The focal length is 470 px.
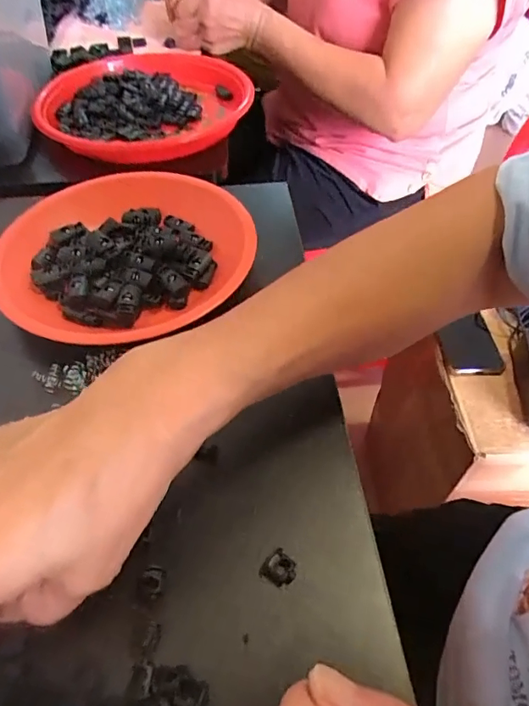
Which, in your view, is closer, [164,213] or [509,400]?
[164,213]

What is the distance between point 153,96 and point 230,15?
0.216m

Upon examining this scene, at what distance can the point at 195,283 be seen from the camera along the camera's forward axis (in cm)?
35.6

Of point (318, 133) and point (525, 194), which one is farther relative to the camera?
point (318, 133)

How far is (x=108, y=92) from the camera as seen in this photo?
22.05 inches

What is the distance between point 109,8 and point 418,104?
0.558m

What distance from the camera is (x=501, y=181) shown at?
0.250 metres

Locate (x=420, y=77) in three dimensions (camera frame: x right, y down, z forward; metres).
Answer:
(0.210, -0.369, 0.637)

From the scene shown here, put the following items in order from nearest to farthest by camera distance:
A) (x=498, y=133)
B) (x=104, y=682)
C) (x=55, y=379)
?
(x=104, y=682) → (x=55, y=379) → (x=498, y=133)

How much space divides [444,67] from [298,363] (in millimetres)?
619

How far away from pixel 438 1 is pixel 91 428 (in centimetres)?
61.7

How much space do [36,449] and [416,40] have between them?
2.088 feet

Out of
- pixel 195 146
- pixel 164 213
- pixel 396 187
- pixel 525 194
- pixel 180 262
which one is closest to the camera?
pixel 525 194

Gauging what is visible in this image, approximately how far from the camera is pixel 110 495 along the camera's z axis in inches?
7.16

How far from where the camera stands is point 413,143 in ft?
2.399

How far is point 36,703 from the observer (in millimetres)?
199

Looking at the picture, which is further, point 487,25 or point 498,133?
point 498,133

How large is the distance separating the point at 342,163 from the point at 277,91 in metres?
0.156

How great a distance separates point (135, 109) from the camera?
21.29 inches

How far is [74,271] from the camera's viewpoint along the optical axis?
0.359 meters

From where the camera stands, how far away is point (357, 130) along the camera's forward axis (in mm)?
744

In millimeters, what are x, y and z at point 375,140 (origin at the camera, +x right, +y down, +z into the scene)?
(173, -332, 743)

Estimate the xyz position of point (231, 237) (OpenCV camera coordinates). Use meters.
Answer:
(-0.027, -0.093, 0.383)
